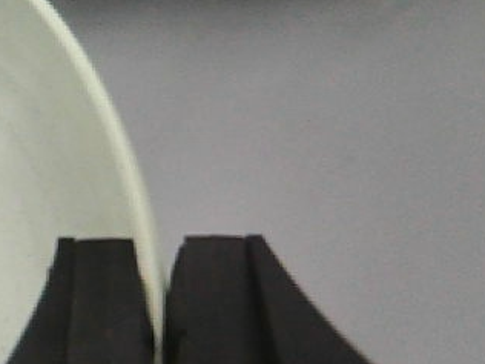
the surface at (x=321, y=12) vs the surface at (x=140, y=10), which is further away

The surface at (x=140, y=10).

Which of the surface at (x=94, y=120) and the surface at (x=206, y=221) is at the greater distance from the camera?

The surface at (x=206, y=221).

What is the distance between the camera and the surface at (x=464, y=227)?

1.46 meters.

